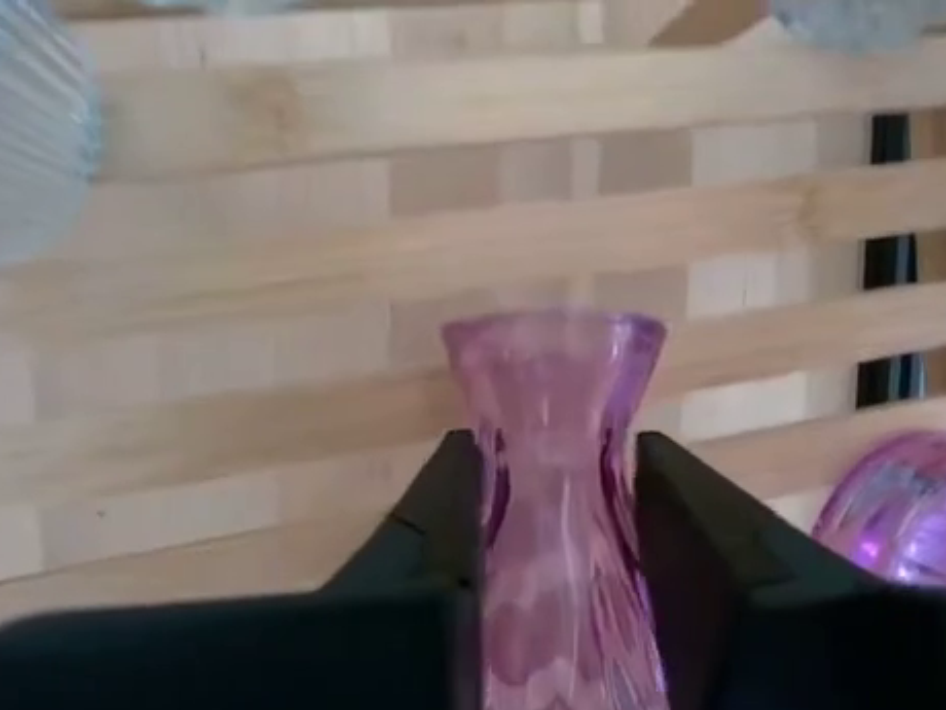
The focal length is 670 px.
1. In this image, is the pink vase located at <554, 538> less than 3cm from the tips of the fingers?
Yes.
